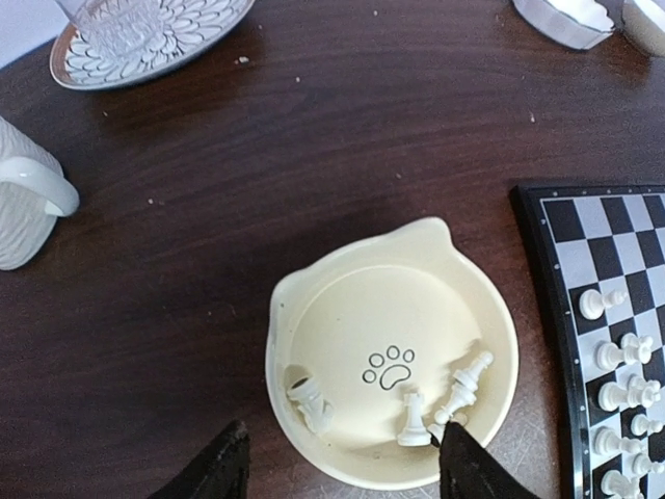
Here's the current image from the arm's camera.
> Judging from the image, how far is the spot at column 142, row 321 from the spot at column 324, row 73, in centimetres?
22.6cm or so.
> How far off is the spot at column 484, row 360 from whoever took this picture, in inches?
About 6.8in.
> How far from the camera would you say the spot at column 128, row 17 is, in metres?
The depth is 0.203m.
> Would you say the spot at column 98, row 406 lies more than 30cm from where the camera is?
No
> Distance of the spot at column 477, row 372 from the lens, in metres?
Approximately 0.169m.
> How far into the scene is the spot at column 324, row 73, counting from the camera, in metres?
About 0.253m from the camera.
